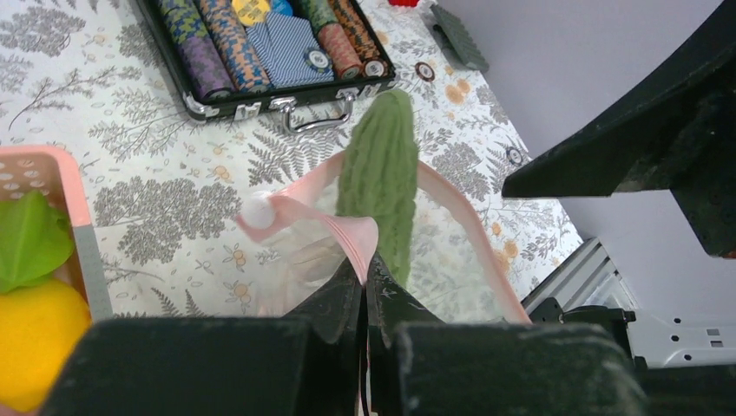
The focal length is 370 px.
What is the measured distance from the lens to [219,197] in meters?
0.39

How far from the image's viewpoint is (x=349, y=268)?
0.391 feet

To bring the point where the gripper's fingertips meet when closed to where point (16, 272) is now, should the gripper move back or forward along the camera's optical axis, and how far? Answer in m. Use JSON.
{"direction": "forward", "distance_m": 0.084}

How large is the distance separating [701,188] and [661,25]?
1.784 ft

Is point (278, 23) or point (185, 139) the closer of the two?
point (185, 139)

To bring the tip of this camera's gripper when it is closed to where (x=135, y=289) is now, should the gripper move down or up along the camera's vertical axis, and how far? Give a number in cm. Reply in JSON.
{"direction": "down", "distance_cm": 5.0}

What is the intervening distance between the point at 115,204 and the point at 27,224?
0.10 m

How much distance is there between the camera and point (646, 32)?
554mm

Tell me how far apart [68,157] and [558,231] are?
0.68 meters

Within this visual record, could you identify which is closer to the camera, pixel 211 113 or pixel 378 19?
pixel 211 113

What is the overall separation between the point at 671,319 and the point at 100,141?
594 mm

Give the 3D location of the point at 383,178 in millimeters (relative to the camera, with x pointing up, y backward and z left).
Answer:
(15, -169, -6)

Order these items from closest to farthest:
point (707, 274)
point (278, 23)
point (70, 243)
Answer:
point (70, 243)
point (278, 23)
point (707, 274)

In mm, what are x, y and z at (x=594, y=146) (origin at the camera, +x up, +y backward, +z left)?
(27, -153, -93)

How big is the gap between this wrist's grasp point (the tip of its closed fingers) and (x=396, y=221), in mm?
35

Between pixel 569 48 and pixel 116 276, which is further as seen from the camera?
pixel 569 48

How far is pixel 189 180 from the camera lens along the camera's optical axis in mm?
385

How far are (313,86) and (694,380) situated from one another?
1.449 ft

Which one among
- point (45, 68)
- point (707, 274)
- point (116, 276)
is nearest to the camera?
point (116, 276)

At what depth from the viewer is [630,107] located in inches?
5.64

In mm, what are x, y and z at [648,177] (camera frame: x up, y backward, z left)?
(16, -166, -126)

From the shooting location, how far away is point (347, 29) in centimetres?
53.0

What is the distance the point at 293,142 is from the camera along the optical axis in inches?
18.21

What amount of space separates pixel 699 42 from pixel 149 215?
0.40 metres

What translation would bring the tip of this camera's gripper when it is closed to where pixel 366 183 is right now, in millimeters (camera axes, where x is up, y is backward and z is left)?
(32, -20, -1)

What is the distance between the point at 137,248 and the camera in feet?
1.12

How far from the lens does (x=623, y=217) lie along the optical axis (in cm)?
66.5
